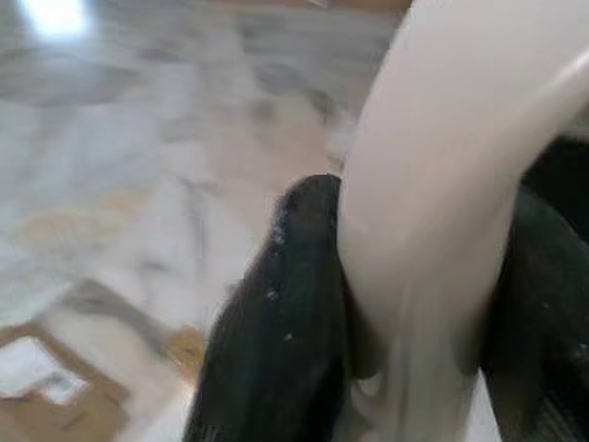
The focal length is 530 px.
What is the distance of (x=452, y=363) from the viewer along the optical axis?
0.238 feet

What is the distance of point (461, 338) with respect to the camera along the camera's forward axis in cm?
6.9

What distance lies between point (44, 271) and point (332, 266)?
1027mm

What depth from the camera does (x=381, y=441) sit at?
0.085m

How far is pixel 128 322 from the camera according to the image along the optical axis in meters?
0.908

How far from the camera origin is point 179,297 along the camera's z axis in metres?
0.944

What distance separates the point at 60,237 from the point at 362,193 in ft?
3.557

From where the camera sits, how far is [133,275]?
3.208 feet

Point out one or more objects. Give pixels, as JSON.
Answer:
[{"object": "dustpan handle", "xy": [471, 142]}]

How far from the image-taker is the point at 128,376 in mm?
844

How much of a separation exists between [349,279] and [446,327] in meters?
0.014

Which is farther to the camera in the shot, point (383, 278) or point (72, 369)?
point (72, 369)

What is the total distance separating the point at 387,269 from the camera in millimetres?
61

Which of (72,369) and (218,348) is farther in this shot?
(72,369)

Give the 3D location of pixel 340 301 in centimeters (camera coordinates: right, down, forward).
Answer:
(0.6, 0.9, 6.2)

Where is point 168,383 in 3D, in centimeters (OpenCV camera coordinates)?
(-19.2, 25.0, 83.7)
